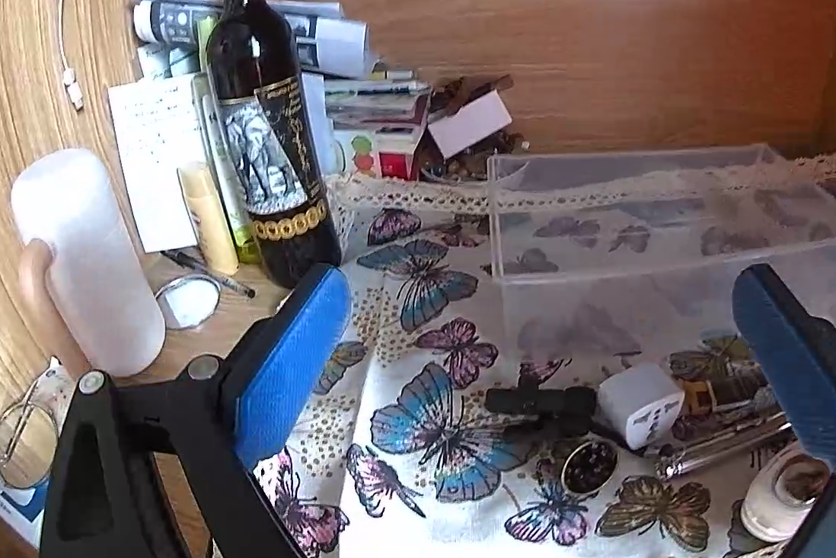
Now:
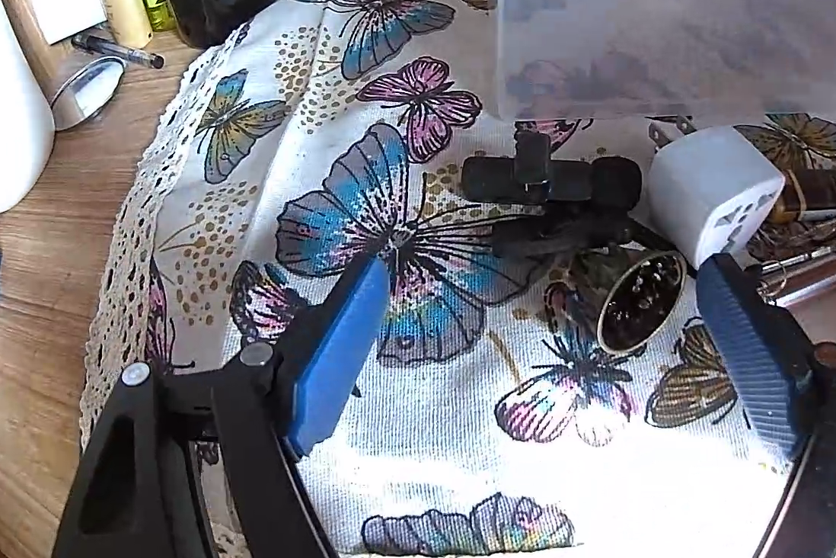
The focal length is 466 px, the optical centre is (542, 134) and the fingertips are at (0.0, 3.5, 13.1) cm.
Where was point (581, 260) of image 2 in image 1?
[555, 445]
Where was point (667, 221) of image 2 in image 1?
[613, 421]
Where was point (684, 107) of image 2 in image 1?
[636, 345]
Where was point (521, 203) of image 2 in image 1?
[523, 414]
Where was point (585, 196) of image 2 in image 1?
[561, 409]
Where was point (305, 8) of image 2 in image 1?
[369, 272]
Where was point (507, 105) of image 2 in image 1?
[514, 352]
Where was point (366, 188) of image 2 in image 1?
[426, 404]
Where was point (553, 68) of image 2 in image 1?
[542, 332]
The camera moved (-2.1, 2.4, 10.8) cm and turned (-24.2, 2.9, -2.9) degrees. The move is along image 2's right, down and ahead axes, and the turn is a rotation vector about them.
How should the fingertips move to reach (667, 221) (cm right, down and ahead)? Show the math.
In image 1: (613, 421)
Lens distortion: noticeable, but triangulation still works here
Corrected for the turn = (613, 421) rotated by (24.2, -2.9, 2.9) degrees = (573, 196)
Parallax in x = 573 - 667 = -94 px
Pixels from centre = 573 - 542 = 31 px
Depth = (focal length * move right - pixels from centre * move ahead) / parallax = (466 * (-2.1) - 31 * 10.8) / (-94) = (-978.6 - 334.8) / (-94) = -1313.4 / (-94) = 14.0 cm
Right of the camera: about 3.9 cm
Down from the camera: about 2.7 cm
Offset = (right, down, depth) - fingertips = (3.9, 2.7, 14.0) - (0.0, 3.5, 13.1) = (3.9, -0.8, 0.9) cm
Between the fingers? maybe
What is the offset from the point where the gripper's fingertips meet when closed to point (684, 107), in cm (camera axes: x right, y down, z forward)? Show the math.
In image 1: (636, 345)
Lens distortion: noticeable, but triangulation still works here
Corrected for the turn = (636, 345) rotated by (24.2, -2.9, 2.9) degrees = (599, 138)
Parallax in x = 599 - 684 = -85 px
Pixels from centre = 599 - 542 = 57 px
Depth = (focal length * move right - pixels from centre * move ahead) / parallax = (466 * (-2.1) - 57 * 10.8) / (-85) = (-978.6 - 615.6) / (-85) = -1594.2 / (-85) = 18.8 cm
Right of the camera: about 5.9 cm
Down from the camera: about -1.1 cm
Offset = (right, down, depth) - fingertips = (5.9, -1.1, 18.8) - (0.0, 3.5, 13.1) = (5.9, -4.6, 5.7) cm
Between the fingers? no
